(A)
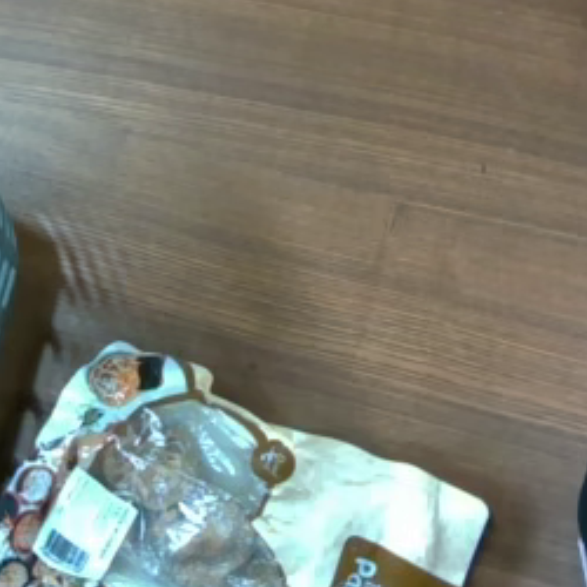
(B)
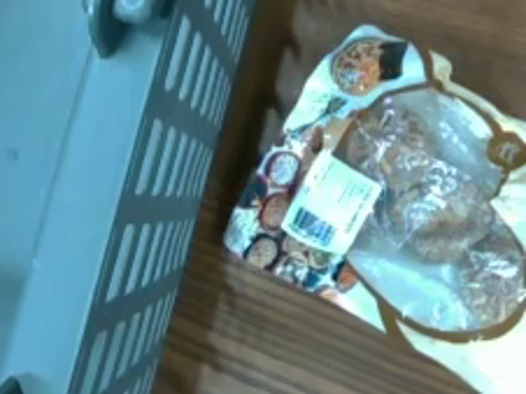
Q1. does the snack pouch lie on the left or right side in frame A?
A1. Left

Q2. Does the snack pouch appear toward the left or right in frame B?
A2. Right

